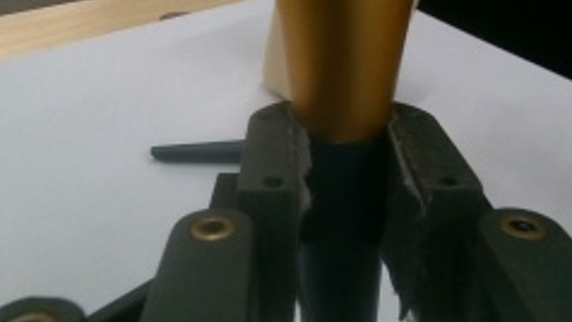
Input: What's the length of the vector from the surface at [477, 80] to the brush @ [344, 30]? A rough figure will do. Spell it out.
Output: Four hundred sixty millimetres
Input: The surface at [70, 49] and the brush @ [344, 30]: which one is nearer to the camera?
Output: The brush @ [344, 30]
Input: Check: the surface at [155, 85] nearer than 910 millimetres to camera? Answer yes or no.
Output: Yes
